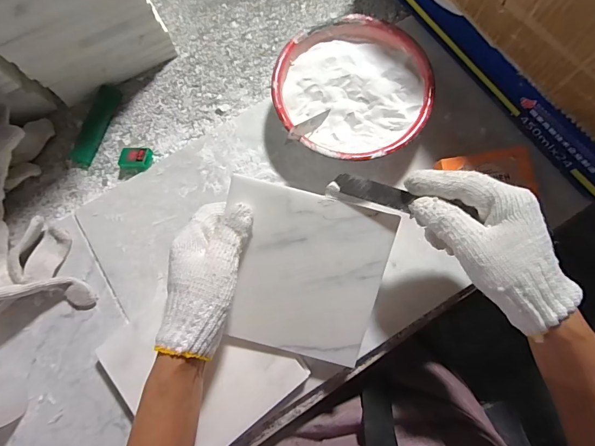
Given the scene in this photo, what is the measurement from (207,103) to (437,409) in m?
0.454

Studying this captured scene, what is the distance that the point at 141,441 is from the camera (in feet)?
0.858

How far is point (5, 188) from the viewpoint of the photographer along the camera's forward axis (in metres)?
0.412

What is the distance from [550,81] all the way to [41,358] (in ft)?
1.898

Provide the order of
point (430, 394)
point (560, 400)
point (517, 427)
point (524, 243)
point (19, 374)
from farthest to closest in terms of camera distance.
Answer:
point (517, 427)
point (430, 394)
point (19, 374)
point (560, 400)
point (524, 243)

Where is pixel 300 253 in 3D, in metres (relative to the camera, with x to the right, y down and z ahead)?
(0.003, 0.028, 0.328)

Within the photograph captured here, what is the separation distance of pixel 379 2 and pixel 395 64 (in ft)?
0.440

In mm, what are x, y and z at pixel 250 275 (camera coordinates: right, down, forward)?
(-44, 48, 332)

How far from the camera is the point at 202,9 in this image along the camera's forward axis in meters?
0.485

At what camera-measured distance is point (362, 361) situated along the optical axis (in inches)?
14.94

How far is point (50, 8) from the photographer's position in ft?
1.143

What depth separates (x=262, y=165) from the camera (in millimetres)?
418

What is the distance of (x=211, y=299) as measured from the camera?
0.928 feet

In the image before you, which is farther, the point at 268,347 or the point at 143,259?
the point at 143,259

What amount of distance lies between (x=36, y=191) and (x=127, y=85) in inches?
6.70

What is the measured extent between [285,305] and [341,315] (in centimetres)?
5.3

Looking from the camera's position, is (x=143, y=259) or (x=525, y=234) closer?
(x=525, y=234)

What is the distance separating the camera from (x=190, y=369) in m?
0.283

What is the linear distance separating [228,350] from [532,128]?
40.1 cm

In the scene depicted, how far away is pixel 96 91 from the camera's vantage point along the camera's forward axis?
448 mm

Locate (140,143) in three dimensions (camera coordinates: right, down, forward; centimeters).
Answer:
(-19.2, -9.6, 43.9)

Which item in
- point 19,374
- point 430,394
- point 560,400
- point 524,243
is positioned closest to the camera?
point 524,243

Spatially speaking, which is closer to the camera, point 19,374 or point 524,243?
point 524,243
